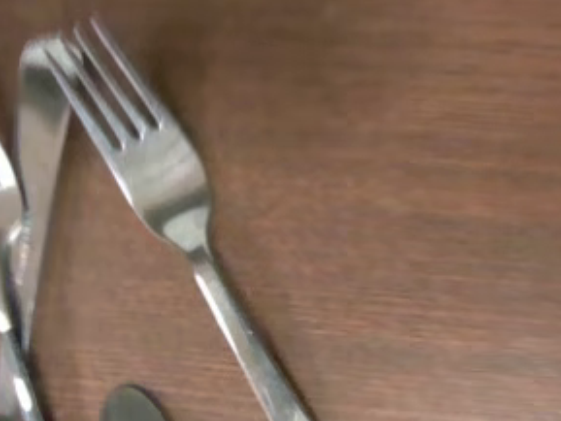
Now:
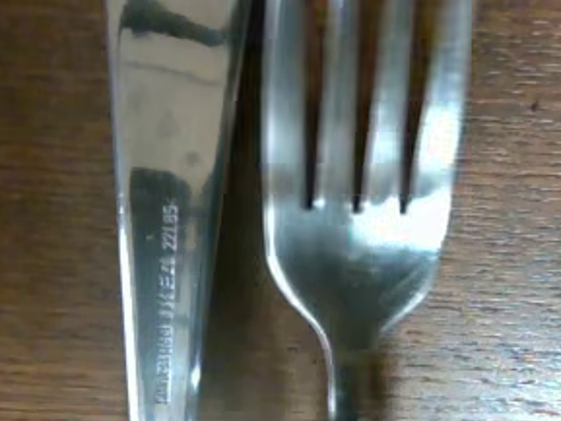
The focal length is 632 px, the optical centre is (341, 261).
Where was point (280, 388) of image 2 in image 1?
[81, 288]
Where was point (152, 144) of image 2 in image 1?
[27, 160]
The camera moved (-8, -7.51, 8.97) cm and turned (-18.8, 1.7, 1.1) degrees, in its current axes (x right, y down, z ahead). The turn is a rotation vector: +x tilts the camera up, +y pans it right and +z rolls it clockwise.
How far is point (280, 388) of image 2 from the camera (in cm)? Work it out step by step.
Same point in image 1: (81, 288)
Lens distortion: small
Corrected for the turn = (81, 288) rotated by (18.8, -1.7, -1.1) degrees = (46, 80)
Parallax in y = 80 - 388 = -308 px
Pixels from centre = 80 - 261 = -181 px
Depth = (focal length × move down - pixels from centre × move ahead) / parallax = (632 × (-7.51) - (-181) × 8.97) / (-308) = (-4746.32 - (-1623.57)) / (-308) = -3122.75 / (-308) = 10.1 cm
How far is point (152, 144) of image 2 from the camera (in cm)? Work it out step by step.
Same point in image 1: (27, 160)
Lens distortion: small
Corrected for the turn = (27, 160) rotated by (18.8, -1.7, -1.1) degrees = (-40, -70)
Parallax in y = -70 - 144 = -214 px
Pixels from centre = -70 - 261 = -331 px
Depth = (focal length × move down - pixels from centre × move ahead) / parallax = (632 × (-7.51) - (-331) × 8.97) / (-214) = (-4746.32 - (-2969.07)) / (-214) = -1777.25 / (-214) = 8.3 cm
